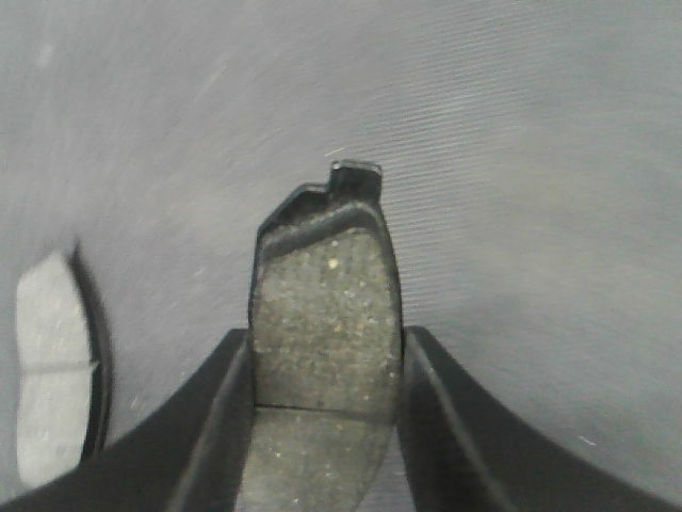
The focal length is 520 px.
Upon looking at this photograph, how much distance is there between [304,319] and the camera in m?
0.112

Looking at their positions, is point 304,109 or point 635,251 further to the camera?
point 304,109

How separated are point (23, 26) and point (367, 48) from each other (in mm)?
177

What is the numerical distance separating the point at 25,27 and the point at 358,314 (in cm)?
25.8

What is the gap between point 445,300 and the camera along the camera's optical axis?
8.68 inches

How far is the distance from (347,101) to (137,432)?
188mm

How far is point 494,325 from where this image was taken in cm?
21.6

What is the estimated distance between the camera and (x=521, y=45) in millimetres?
232

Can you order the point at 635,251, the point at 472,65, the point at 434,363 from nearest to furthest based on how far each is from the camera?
the point at 434,363
the point at 635,251
the point at 472,65

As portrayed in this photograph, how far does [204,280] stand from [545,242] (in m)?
0.147

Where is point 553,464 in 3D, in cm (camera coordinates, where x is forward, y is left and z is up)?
(6.9, -3.0, -3.0)

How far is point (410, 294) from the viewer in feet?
0.731

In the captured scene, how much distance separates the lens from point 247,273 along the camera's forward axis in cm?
23.3

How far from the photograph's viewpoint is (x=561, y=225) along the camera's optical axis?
8.59 inches

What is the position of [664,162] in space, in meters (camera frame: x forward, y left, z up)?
(0.216, -0.137, 0.029)

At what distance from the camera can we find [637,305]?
210 millimetres

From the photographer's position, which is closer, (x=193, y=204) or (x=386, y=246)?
(x=386, y=246)

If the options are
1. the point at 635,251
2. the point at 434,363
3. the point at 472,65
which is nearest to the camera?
the point at 434,363

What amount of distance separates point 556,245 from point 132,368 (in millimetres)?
190

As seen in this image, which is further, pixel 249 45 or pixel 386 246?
pixel 249 45

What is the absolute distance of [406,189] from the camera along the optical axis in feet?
0.754

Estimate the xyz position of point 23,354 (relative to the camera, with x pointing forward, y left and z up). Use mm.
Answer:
(231, 132, -53)
